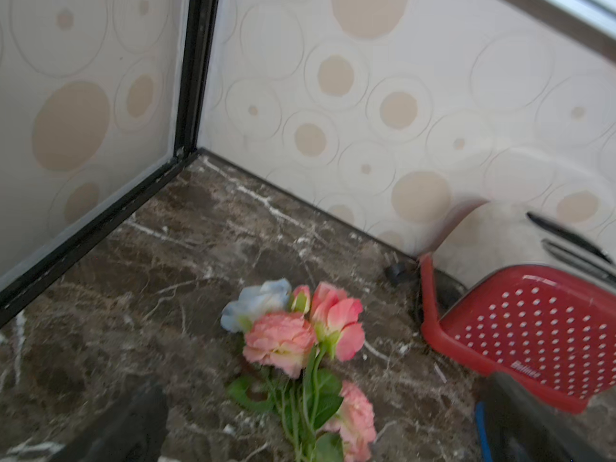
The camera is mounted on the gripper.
<question>A sideways reach starts at the flowers at pixel 299,345 and ends at the red polka-dot toaster at pixel 548,334. Which image direction is that, left or right? Answer in JSON.</question>
<answer>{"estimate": "right"}</answer>
<question>If you push the red polka-dot toaster at pixel 548,334 toward the centre of the photo, on which side of it are you, right or left? Answer in JSON.</question>
<answer>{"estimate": "right"}</answer>
